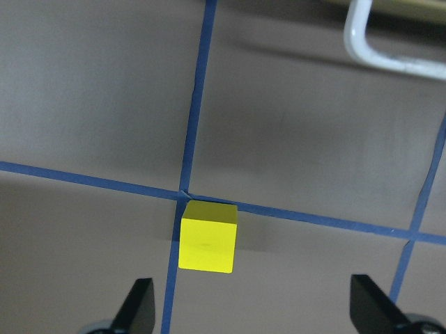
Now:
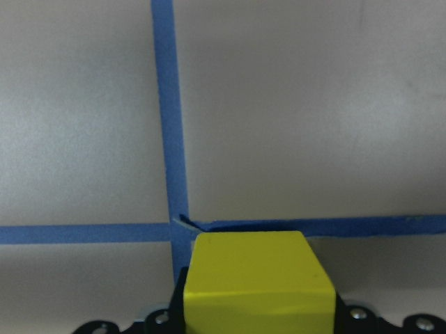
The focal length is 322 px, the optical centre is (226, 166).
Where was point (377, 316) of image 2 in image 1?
on the gripper
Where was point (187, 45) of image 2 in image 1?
[202, 103]
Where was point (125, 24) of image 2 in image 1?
[173, 88]
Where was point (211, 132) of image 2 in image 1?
[209, 147]
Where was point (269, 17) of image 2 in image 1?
[244, 96]
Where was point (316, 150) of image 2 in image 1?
[260, 162]
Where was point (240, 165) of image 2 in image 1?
[221, 165]
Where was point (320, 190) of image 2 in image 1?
[260, 182]
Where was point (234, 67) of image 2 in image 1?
[224, 117]
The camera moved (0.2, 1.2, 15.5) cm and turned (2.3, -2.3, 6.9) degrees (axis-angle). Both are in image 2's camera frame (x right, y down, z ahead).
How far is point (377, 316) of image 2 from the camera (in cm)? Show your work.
Same point in image 1: it moves with the camera, so can't triangulate
Depth by eye ≈ 11.4 cm
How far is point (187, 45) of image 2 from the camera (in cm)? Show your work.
Same point in image 1: (202, 103)
Lens distortion: small
Without the rotation = (202, 103) rotated by (-2.3, 2.3, -6.9) degrees = (209, 119)
Shift in y = 119 - 45 = 74 px
Pixels from centre = 119 - 166 = -47 px
Depth = (focal length × move down - pixels from centre × move ahead) / shift = (322 × 1.2 - (-47) × 15.5) / 74 = (386.4 - (-728.5)) / 74 = 1114.9 / 74 = 15.1 cm
